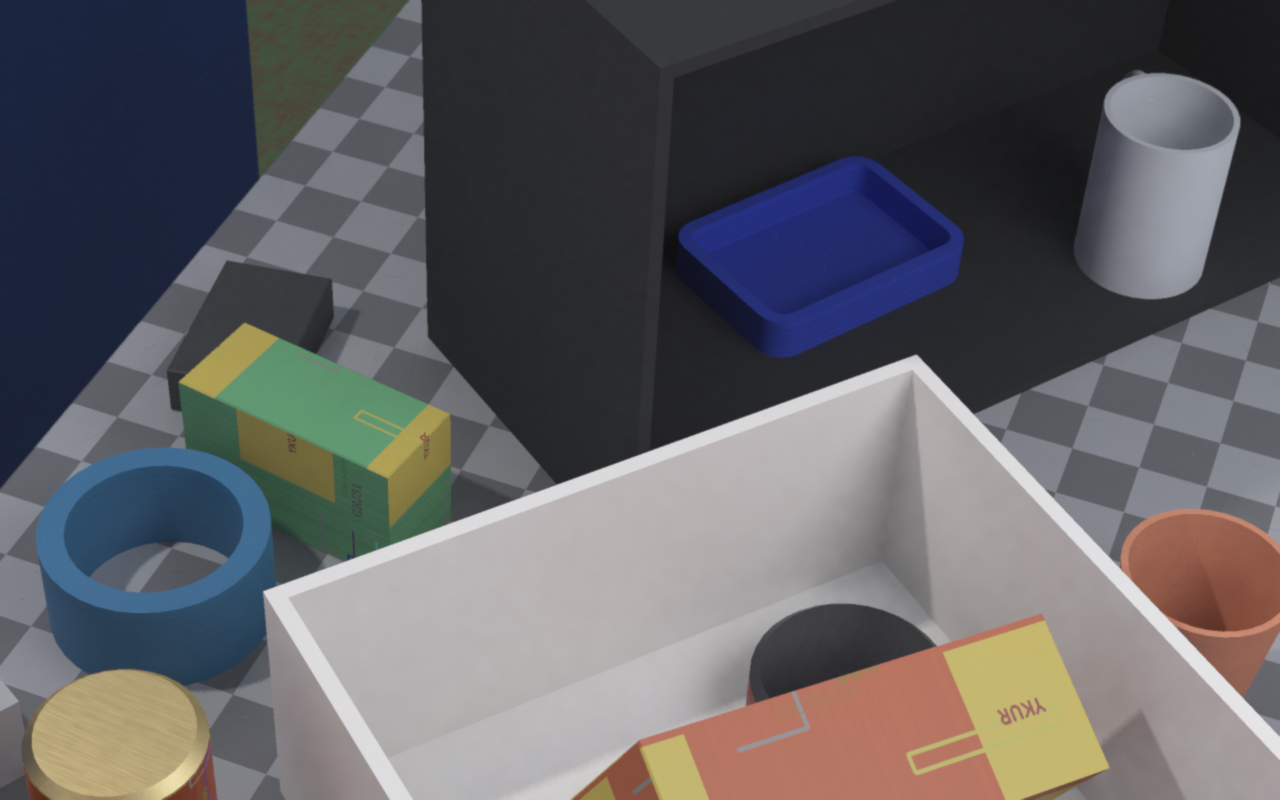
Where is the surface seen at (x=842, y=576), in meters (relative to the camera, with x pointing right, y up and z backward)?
(0.092, -0.080, -1.116)

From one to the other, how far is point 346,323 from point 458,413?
87 mm

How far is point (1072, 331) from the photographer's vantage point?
1243 mm

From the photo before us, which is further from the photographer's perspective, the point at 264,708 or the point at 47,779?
the point at 264,708

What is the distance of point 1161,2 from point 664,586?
54.9 cm

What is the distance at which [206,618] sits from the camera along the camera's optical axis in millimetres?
1035

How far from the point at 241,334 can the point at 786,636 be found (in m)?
0.29

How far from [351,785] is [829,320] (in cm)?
41.3

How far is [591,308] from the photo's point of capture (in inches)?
41.60

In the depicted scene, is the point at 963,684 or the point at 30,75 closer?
the point at 963,684

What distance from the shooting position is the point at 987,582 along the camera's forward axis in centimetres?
104.5

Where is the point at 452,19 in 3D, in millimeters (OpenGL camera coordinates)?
(-82, 165, -1073)

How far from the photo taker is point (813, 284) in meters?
1.26

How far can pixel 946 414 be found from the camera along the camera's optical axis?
103.1cm

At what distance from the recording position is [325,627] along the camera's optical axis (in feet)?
3.13

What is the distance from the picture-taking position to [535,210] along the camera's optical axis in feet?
3.51

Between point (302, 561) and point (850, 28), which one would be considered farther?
point (850, 28)
